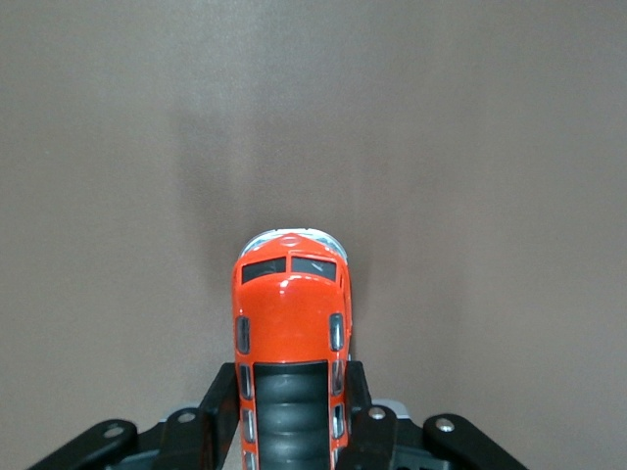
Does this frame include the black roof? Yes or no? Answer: yes
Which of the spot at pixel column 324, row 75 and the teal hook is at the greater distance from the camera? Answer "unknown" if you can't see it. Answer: unknown
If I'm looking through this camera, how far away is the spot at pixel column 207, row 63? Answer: ~6.7 inches
